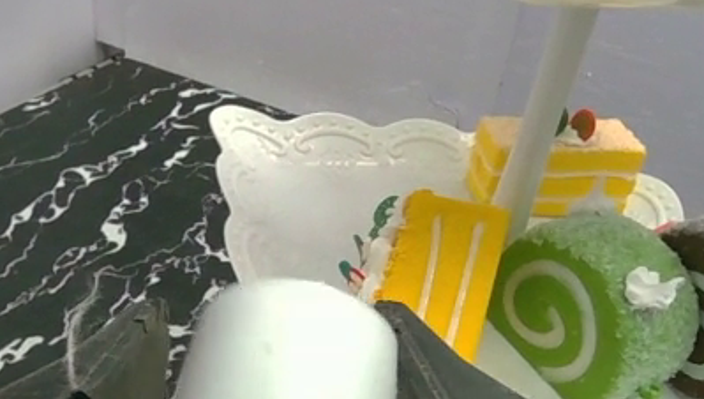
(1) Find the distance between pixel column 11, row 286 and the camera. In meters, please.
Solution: 0.432 meters.
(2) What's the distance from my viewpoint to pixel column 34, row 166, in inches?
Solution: 21.4 inches.
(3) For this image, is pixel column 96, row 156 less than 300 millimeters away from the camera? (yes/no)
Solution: No.
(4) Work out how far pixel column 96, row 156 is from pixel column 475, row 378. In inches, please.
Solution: 20.4 inches.
